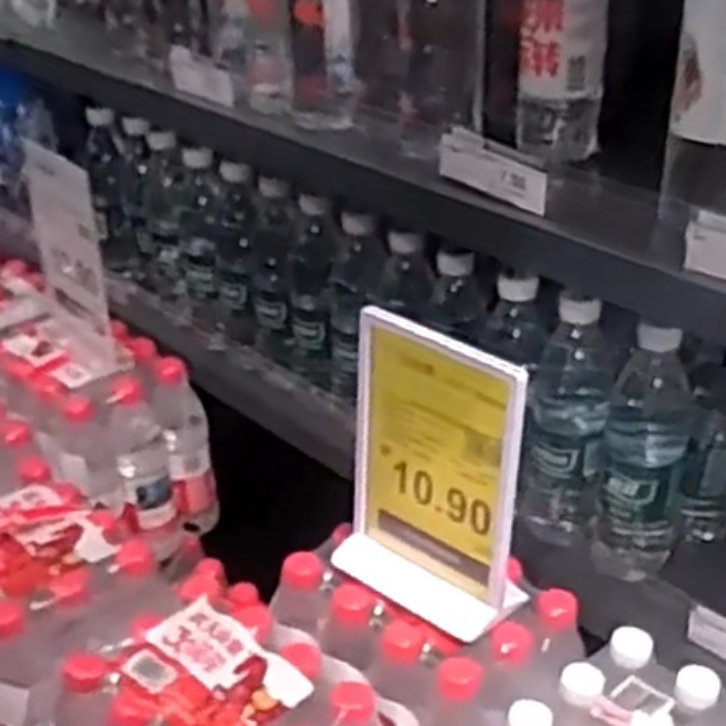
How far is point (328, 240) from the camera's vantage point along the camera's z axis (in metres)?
1.09

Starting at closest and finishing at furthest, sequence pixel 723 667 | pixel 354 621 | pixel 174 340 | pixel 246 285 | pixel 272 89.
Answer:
pixel 723 667
pixel 354 621
pixel 272 89
pixel 246 285
pixel 174 340

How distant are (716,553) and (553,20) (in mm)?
458

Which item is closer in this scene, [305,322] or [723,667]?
[723,667]

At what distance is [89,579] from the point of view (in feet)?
3.11

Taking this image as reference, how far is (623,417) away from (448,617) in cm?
21.1

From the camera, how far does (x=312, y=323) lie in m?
1.15

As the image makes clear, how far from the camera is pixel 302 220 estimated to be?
1.12 meters

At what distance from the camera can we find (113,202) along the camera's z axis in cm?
142.7

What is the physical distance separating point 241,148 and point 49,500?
0.41 m

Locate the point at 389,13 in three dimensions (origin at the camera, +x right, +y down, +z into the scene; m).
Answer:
(0.022, -0.278, 0.937)

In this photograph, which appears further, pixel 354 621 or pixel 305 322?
pixel 305 322

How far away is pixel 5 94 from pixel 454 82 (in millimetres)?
853

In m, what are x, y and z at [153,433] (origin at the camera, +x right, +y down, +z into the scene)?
(-0.244, 0.084, 1.281)

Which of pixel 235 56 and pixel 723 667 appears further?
pixel 235 56

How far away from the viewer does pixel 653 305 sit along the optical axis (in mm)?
854

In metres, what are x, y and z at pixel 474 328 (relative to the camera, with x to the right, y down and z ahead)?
(0.096, -0.028, 0.955)

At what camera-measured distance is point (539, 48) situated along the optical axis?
86.2 cm

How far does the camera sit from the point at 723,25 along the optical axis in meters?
0.70

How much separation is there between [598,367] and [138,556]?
43.6cm

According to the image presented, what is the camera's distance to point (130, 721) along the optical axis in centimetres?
81.4

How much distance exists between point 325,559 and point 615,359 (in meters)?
0.29

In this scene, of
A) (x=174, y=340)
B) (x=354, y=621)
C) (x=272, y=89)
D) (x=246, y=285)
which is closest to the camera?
(x=354, y=621)
